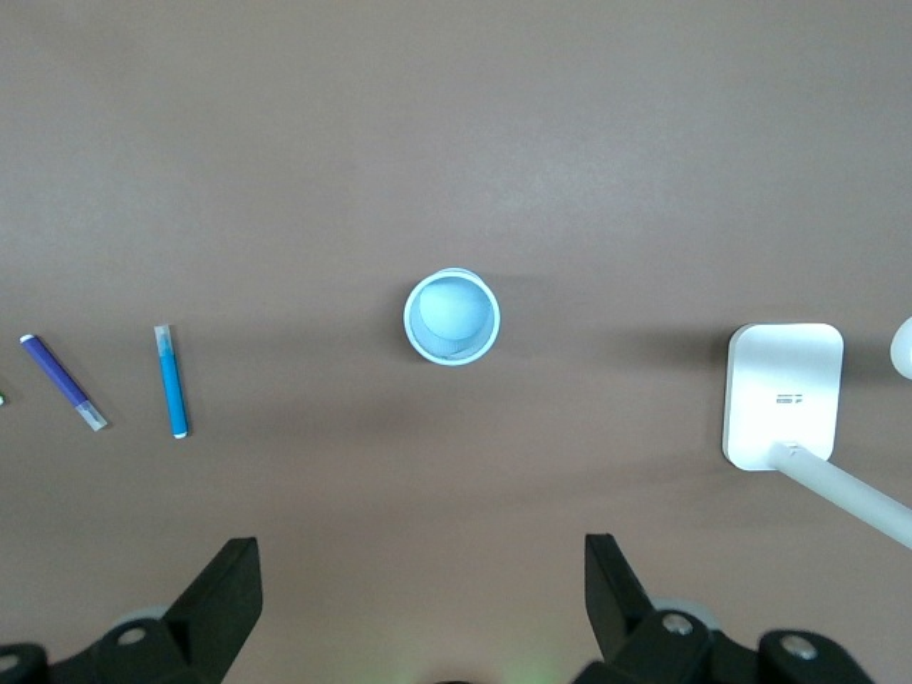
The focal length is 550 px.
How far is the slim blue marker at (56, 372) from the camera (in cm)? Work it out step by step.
Real span ≈ 13.1 cm
Edges: (26, 335), (101, 428)
Span in pixels = √((101 - 26)² + (428 - 335)²) = 119 px
Depth = focal length · real span / span in pixels = 550 · 13.1 / 119 = 60.5 cm
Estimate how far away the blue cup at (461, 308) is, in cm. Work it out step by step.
Real span ≈ 10.3 cm
Edges: (418, 351), (485, 285)
Span in pixels = √((485 - 418)² + (351 - 285)²) = 94 px
Depth = focal length · real span / span in pixels = 550 · 10.3 / 94 = 60.3 cm
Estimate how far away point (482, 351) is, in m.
0.525
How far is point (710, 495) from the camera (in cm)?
64.5
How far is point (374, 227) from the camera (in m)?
0.597
